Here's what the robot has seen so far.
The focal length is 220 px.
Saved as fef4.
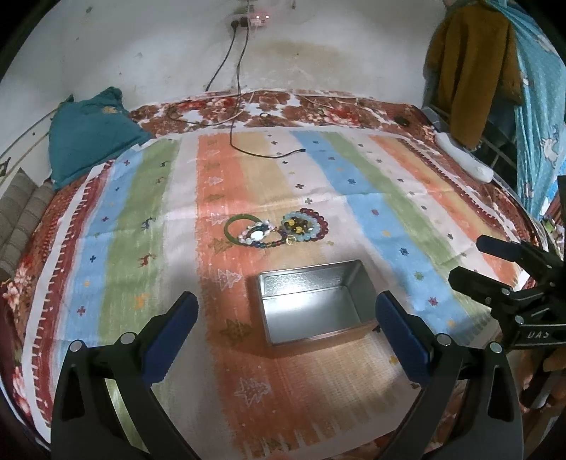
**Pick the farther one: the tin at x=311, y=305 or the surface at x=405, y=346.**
the tin at x=311, y=305

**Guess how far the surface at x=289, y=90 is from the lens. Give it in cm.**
90.6 centimetres

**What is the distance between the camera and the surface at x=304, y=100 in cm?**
88.4 centimetres

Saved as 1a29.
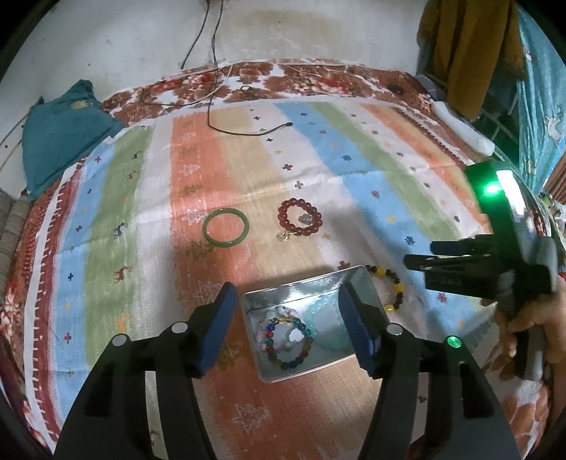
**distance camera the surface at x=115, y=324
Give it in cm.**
21.2 centimetres

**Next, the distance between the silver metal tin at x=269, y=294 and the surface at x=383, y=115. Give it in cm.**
77.4 centimetres

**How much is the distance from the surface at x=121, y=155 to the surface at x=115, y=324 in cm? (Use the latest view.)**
43.3 centimetres

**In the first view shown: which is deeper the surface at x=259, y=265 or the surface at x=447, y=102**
the surface at x=447, y=102

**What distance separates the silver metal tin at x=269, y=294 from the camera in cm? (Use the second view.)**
22.6 centimetres

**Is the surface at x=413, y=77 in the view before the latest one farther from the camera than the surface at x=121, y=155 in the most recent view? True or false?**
true

